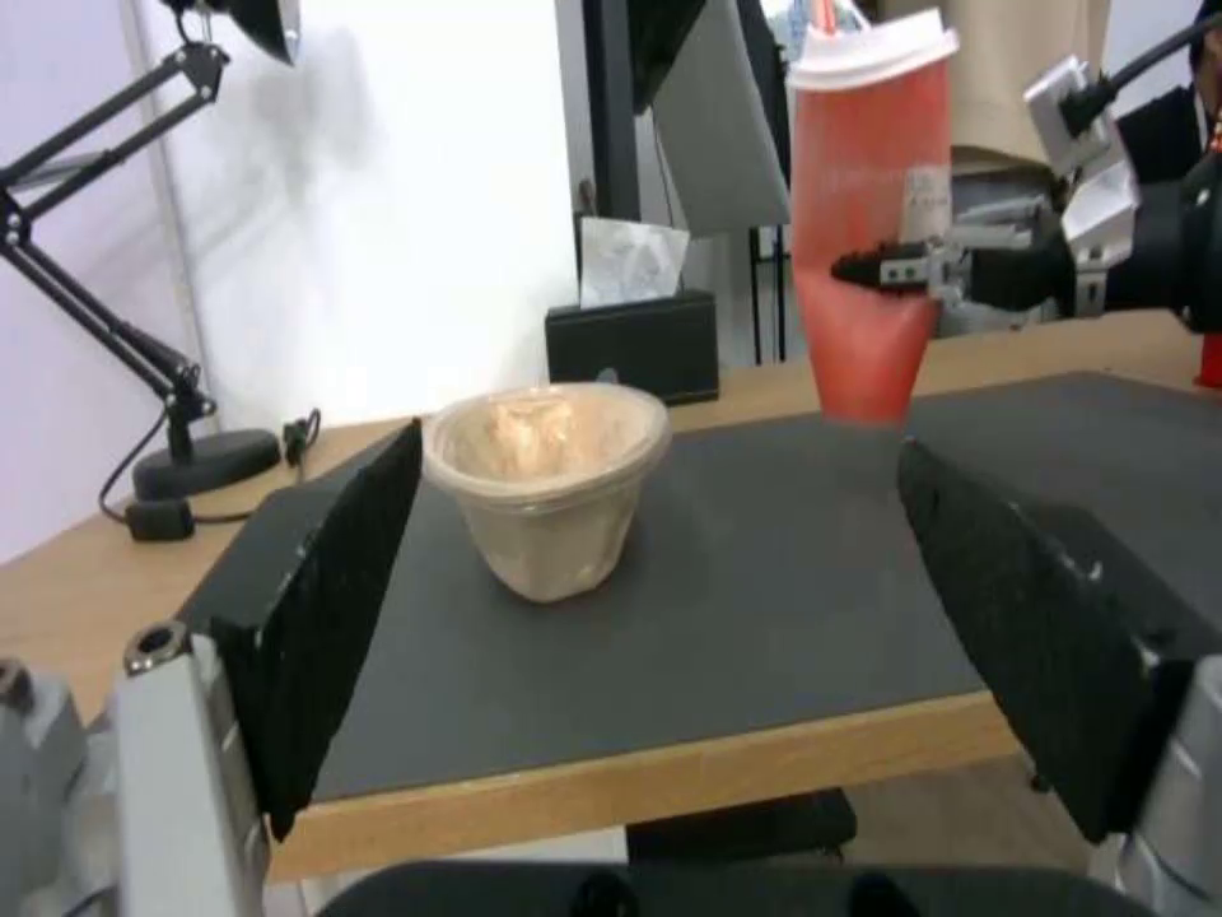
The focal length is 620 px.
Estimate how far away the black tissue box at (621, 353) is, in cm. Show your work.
Actual size ≈ 19.5 cm
Edge pixels: (549, 362), (716, 343)
Size in pixels = √((716 − 549)² + (362 − 343)²) = 168 px
Depth = focal length × actual size ÷ size in pixels = 620 × 19.5 ÷ 168 = 72.0 cm
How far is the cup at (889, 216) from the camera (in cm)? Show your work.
Actual size ≈ 10.3 cm
Edge pixels: (794, 212), (950, 219)
Size in pixels = √((950 − 794)² + (219 − 212)²) = 156 px
Depth = focal length × actual size ÷ size in pixels = 620 × 10.3 ÷ 156 = 40.9 cm
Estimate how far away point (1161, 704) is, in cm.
7.1
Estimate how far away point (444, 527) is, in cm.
48.6
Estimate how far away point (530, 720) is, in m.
0.282
